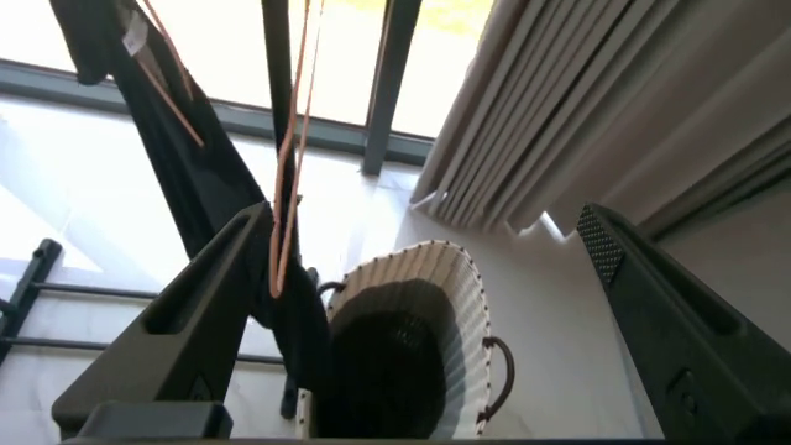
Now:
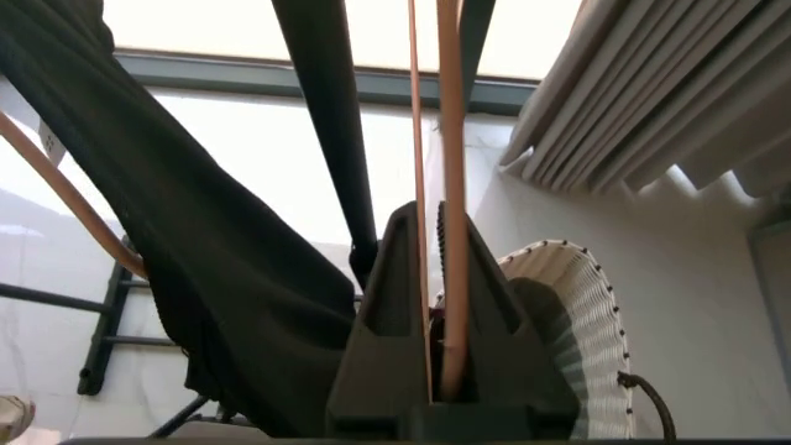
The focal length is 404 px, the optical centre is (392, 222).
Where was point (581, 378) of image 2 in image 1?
[462, 360]
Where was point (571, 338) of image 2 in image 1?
[456, 327]
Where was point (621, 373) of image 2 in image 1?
[484, 338]
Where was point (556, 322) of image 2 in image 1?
[445, 316]
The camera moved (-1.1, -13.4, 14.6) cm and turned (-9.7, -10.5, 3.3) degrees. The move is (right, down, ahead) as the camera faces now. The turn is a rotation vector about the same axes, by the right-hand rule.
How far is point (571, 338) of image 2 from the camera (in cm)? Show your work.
In image 1: (456, 327)
Lens distortion: small
With the camera's turn undone = (456, 327) rotated by (9.7, 10.5, -3.3) degrees = (536, 253)
Disparity in y = 253 - 338 = -85 px
Pixels from centre = 253 - 222 = 31 px
Depth = (focal length × move down - pixels from centre × move ahead) / disparity = (404 × (-13.4) - 31 × 14.6) / (-85) = (-5413.6 - 452.6) / (-85) = -5866.2 / (-85) = 69.0 cm
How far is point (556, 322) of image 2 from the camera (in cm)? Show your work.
In image 1: (445, 316)
Lens distortion: small
With the camera's turn undone = (445, 316) rotated by (9.7, 10.5, -3.3) degrees = (524, 243)
Disparity in y = 243 - 322 = -79 px
Pixels from centre = 243 - 222 = 21 px
Depth = (focal length × move down - pixels from centre × move ahead) / disparity = (404 × (-13.4) - 21 × 14.6) / (-79) = (-5413.6 - 306.6) / (-79) = -5720.2 / (-79) = 72.4 cm
